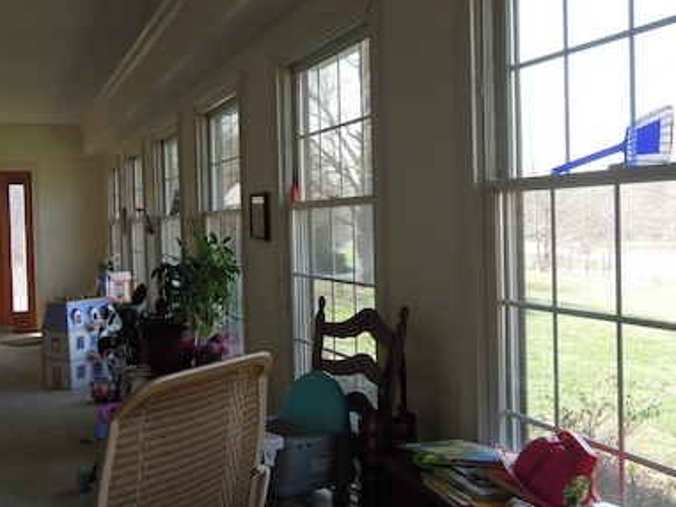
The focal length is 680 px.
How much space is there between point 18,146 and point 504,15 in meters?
8.59

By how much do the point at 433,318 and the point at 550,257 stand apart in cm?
56

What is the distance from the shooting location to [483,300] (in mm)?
2144

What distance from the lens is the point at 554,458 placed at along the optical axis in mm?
1699

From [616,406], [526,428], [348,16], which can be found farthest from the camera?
[348,16]

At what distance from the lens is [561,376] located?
1945mm

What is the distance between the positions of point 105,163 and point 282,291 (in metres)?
6.68

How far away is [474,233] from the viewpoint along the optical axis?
84.6 inches

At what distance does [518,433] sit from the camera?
2128 mm

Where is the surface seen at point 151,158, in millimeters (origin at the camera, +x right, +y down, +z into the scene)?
(-1847, -941, 6629)

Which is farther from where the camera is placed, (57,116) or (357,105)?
(57,116)

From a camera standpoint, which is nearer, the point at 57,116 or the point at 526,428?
the point at 526,428

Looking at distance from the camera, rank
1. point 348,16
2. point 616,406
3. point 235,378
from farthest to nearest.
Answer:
point 348,16 > point 616,406 > point 235,378

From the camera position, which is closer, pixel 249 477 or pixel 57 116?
pixel 249 477

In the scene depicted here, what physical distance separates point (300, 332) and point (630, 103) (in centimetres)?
223

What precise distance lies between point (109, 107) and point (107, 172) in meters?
2.52

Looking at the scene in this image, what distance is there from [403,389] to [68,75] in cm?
518

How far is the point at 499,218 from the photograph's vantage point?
82.7 inches

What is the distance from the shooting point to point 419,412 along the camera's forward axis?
2532 mm

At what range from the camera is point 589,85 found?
5.99ft

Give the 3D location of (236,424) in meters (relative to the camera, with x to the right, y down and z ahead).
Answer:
(-0.23, 0.38, 1.53)

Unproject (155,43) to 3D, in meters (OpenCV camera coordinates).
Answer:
(-1.33, -1.53, 4.86)

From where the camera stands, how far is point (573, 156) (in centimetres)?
187
